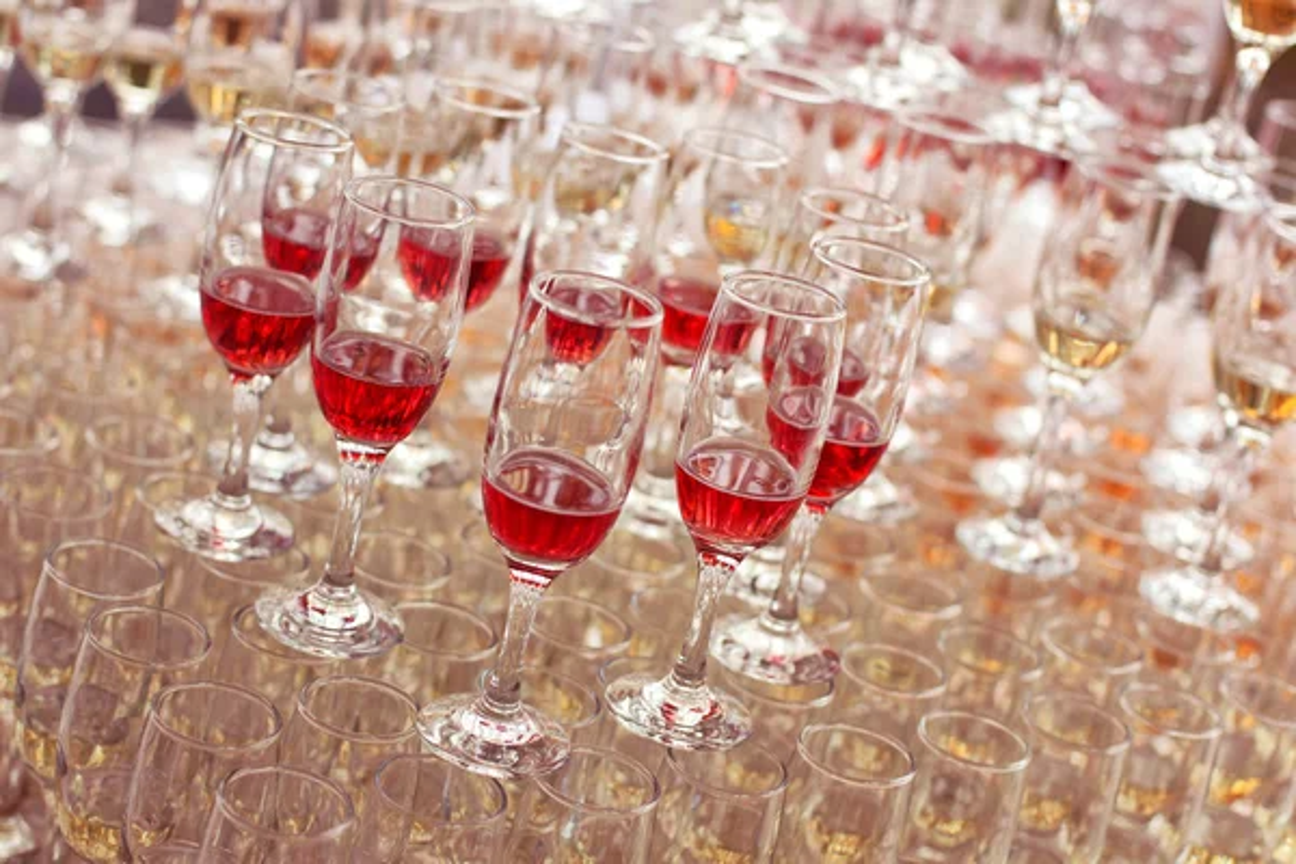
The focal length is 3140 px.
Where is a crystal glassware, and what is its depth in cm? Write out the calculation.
Location: (739, 478)
Edges: (675, 746), (791, 279)
Size in pixels = sqrt((791 - 675)**2 + (746 - 279)**2) = 481 px
True size ~ 17.6 cm
Distance from the camera = focal length * true size / size in pixels = 3140 * 17.6 / 481 = 114.9 cm
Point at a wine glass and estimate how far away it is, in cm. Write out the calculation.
Location: (554, 491)
Edges: (484, 772), (601, 279)
Size in pixels = sqrt((601 - 484)**2 + (772 - 279)**2) = 507 px
True size ~ 17.9 cm
Distance from the camera = focal length * true size / size in pixels = 3140 * 17.9 / 507 = 110.9 cm
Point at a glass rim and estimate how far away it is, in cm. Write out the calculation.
Location: (590, 318)
Edges: (528, 284), (664, 316)
Size in pixels = sqrt((664 - 528)**2 + (316 - 284)**2) = 140 px
True size ~ 4.9 cm
Distance from the camera = focal length * true size / size in pixels = 3140 * 4.9 / 140 = 109.9 cm
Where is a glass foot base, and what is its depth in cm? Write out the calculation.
Location: (493, 739)
Edges: (420, 722), (569, 754)
Size in pixels = sqrt((569 - 420)**2 + (754 - 722)**2) = 152 px
True size ~ 5.4 cm
Distance from the camera = focal length * true size / size in pixels = 3140 * 5.4 / 152 = 111.6 cm
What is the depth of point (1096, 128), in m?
1.747
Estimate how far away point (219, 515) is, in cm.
124.4
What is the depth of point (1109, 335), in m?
1.467
